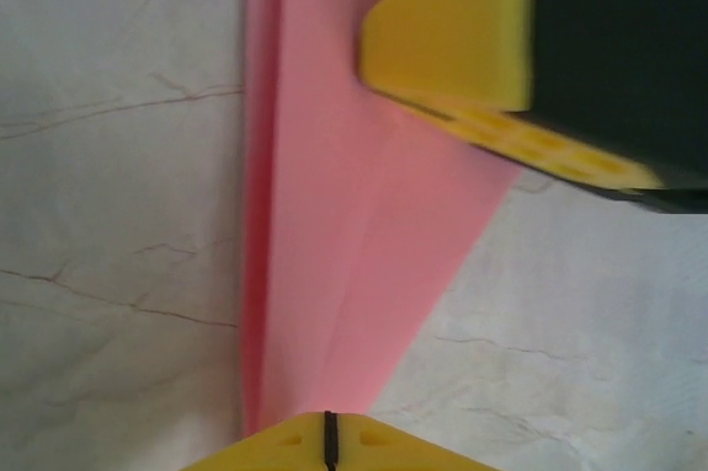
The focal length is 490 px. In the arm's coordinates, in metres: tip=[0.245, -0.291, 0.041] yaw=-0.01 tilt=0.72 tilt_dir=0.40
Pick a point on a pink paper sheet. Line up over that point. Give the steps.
Pink paper sheet: at (368, 207)
Spot straight below the gripper: (269, 397)
Error right in the picture: about 0.029 m
Error up in the picture: about 0.041 m
Picture right, in the arm's axes = (cos(yaw), sin(yaw)) = (cos(-0.01), sin(-0.01)) = (1.000, -0.010)
Picture up, in the arm's axes = (-sin(yaw), cos(yaw)) = (0.010, 1.000)
Move = error right * picture right + error up * picture up = 0.029 * (1.000, -0.010) + 0.041 * (0.010, 1.000) = (0.029, 0.041) m
Target = tip + move = (0.245, -0.291) + (0.029, 0.041) = (0.274, -0.250) m
Distance to move = sqrt(0.029^2 + 0.041^2) = 0.050 m
Lined up before the move (within 0.02 m)? 0.050 >= 0.02, so no
